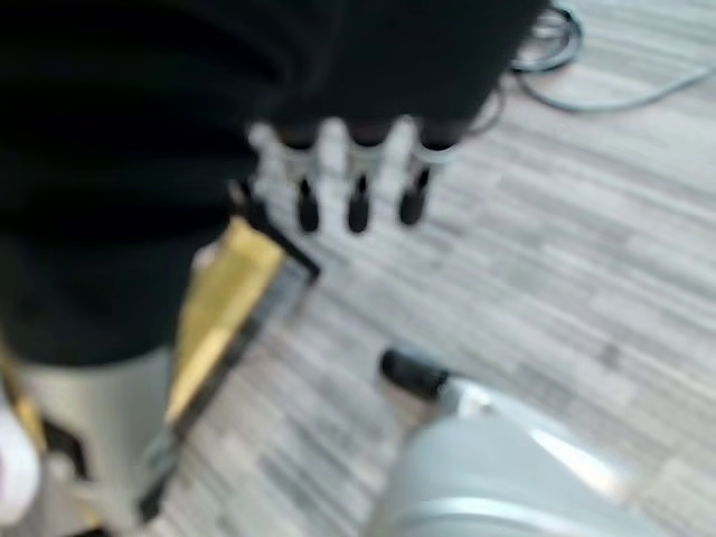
Q: What depth does the camera see point column 576, row 191 at?
A: 60.9 centimeters.
Q: Range to point column 356, row 63?
A: 7.3 centimeters.
Q: Estimate the distance that separates point column 576, row 191 and point column 344, row 308.
A: 45.3 centimeters.
Q: Is the separation between point column 501, row 310 and the camera under 24 centimeters? Write 1 for yes and 0 for no.
A: 0
Q: Work out which of point column 472, row 307 and point column 616, row 518 is closer to the camera.
A: Point column 616, row 518.
Q: Which is nearer to us in this shot, point column 197, row 351 or point column 344, row 308?
A: Point column 197, row 351.
Q: What is the distance between point column 472, row 307 and point column 616, row 518, measured point to point?
A: 44.5 centimeters.
